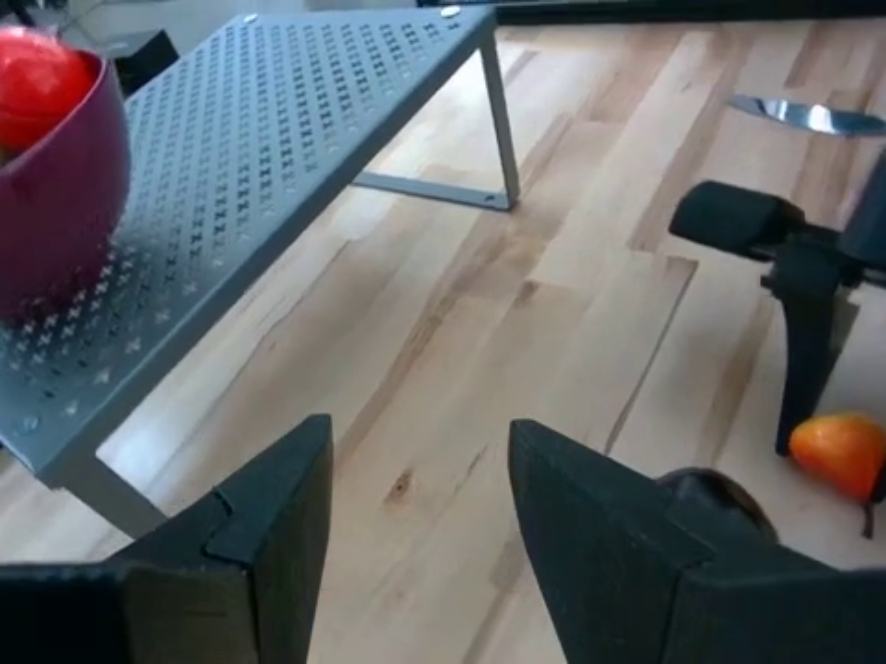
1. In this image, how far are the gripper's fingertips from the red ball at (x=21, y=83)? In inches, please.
approx. 8.9in
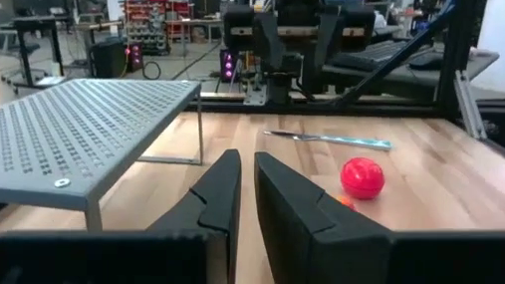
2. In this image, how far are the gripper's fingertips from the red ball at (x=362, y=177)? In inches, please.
approx. 11.4in
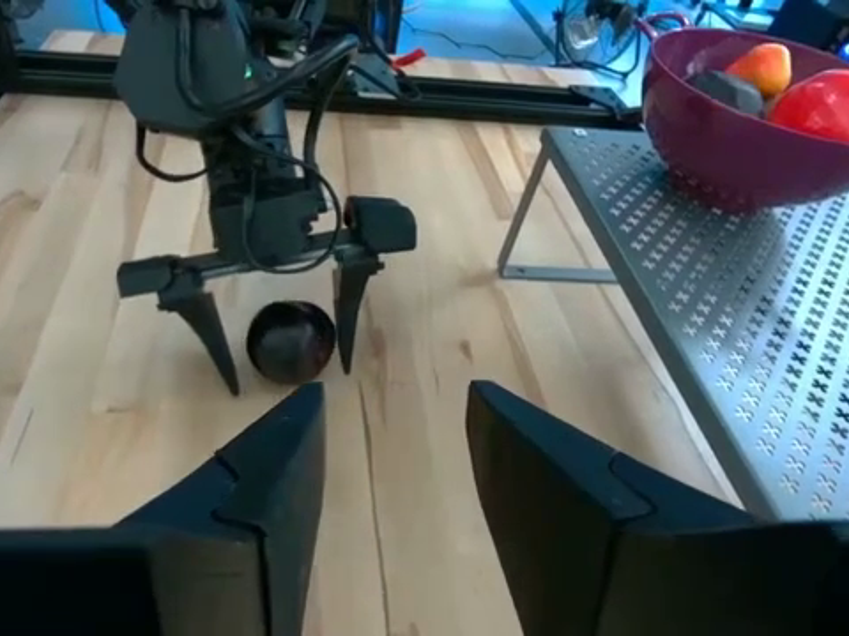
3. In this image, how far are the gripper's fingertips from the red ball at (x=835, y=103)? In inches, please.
approx. 12.7in
